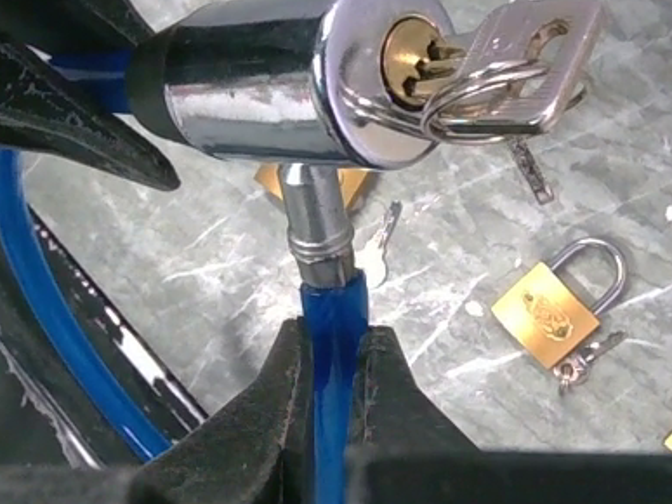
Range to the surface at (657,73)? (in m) 0.316
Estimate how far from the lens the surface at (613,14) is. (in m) 0.332
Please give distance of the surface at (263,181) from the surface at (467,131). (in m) 0.280
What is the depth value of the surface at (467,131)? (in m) 0.092
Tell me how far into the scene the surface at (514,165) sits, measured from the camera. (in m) 0.335
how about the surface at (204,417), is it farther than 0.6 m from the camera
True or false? false
